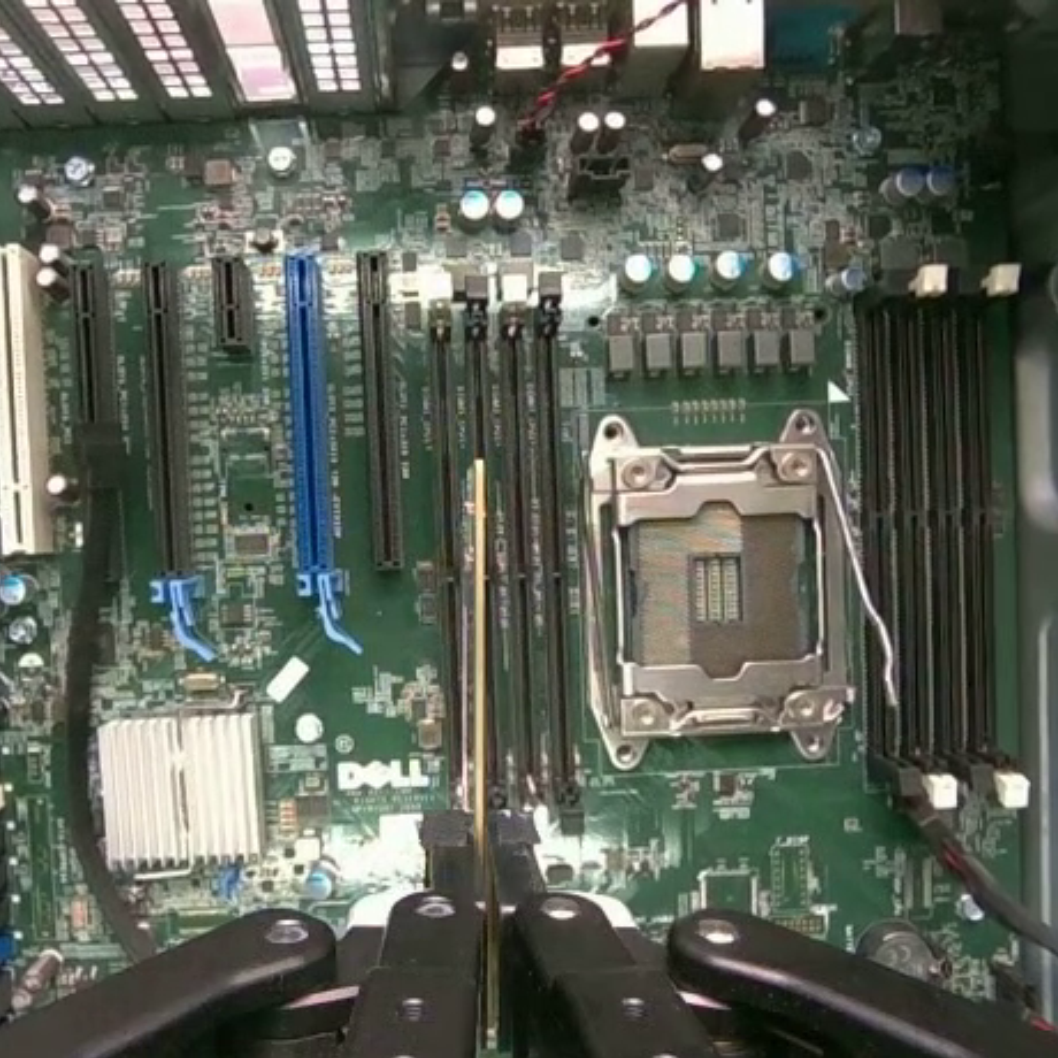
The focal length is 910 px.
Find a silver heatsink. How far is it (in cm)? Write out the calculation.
Location: (180, 794)
Edge pixels: (103, 795), (261, 782)
Size in the image = √((261 − 103)² + (795 − 782)²) = 159 px
Real size ≈ 4.6 cm
Distance from the camera = focal length × real size / size in the image = 910 × 4.6 / 159 = 26.3 cm
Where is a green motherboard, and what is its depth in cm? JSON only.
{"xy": [279, 493], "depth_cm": 26.5}
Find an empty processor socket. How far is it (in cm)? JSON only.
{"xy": [718, 587], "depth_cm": 26.5}
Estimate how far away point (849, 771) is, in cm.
26.9
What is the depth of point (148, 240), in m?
0.263
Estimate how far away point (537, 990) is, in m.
0.099
